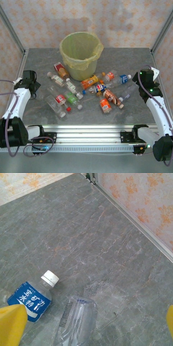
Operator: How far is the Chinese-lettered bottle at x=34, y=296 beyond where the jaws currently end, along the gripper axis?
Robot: 12.0cm
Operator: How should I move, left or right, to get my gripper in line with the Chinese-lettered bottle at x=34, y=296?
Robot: left
